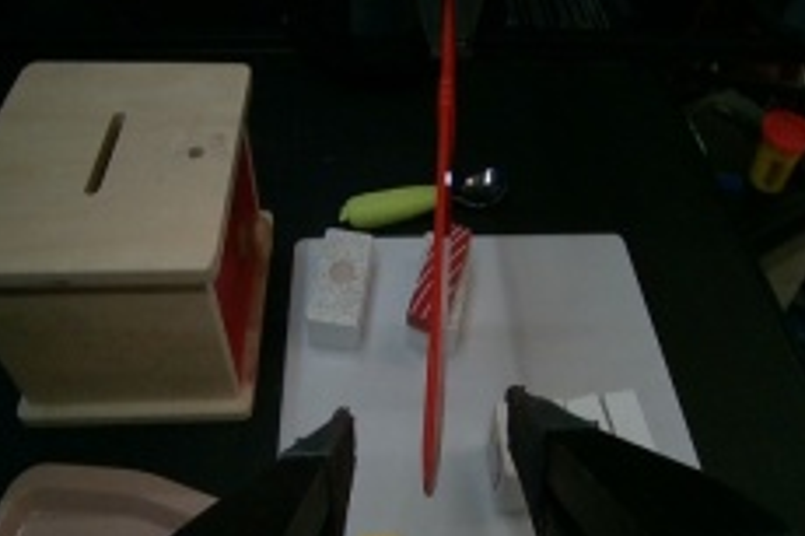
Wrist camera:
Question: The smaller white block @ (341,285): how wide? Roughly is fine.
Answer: 0.04m.

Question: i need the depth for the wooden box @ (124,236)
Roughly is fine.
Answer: 0.29m.

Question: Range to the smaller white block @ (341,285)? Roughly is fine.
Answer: 0.39m.

